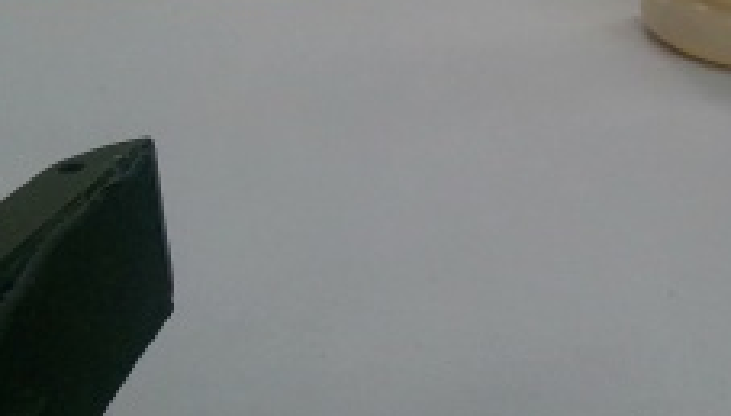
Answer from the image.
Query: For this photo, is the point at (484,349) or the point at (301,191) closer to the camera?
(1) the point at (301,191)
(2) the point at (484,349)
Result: (2)
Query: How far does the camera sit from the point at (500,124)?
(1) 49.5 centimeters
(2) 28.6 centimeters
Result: (2)
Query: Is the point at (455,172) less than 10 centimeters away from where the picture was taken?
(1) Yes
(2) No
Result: (2)
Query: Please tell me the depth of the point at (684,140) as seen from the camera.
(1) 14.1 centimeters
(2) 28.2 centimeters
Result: (2)
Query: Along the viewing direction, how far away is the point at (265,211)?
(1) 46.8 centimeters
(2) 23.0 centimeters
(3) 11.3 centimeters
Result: (2)
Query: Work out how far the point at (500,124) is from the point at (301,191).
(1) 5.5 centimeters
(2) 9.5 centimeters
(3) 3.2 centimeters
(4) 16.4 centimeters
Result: (2)
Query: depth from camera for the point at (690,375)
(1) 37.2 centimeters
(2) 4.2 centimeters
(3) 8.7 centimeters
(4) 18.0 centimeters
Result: (4)
